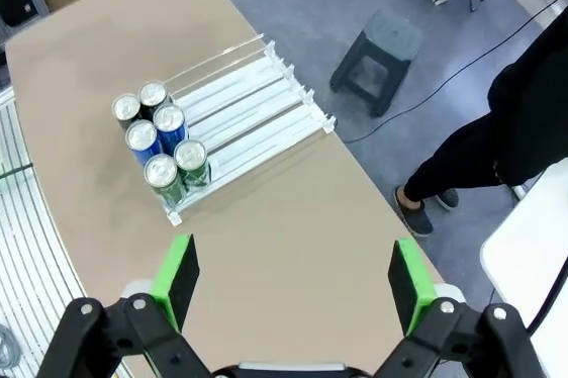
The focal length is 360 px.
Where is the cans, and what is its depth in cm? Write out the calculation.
Position in the image: (157, 146)
Opposite edges: (132, 123), (154, 155)
Size in pixels = √((154 − 132)² + (155 − 123)²) = 39 px
Actual size ≈ 6.4 cm
Distance = focal length × actual size ÷ size in pixels = 360 × 6.4 ÷ 39 = 59.1 cm
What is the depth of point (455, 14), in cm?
229.4
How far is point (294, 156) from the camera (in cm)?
73.1
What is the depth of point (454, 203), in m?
1.667
